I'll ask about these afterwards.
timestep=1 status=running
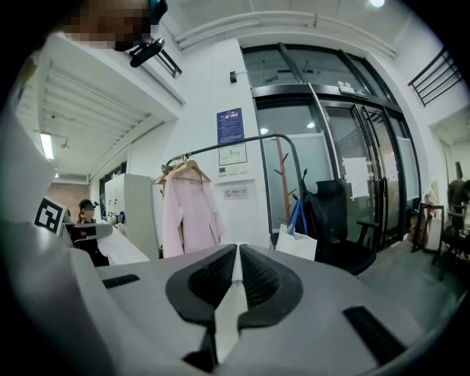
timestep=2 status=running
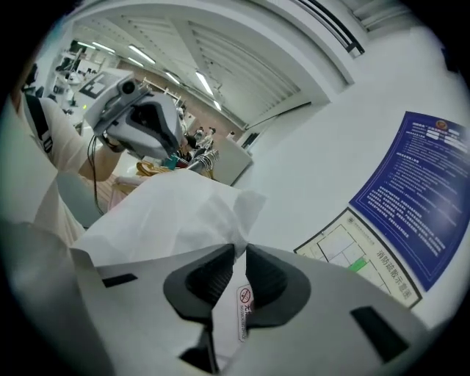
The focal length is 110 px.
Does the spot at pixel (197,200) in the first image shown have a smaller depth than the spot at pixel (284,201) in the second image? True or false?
False.

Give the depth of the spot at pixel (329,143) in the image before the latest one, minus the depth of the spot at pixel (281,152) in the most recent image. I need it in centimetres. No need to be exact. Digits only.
34

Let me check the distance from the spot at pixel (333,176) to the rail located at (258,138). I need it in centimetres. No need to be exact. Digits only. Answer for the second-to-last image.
126

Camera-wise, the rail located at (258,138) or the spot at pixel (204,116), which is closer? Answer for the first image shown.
rail located at (258,138)

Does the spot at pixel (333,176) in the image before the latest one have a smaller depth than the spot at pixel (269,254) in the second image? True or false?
False.

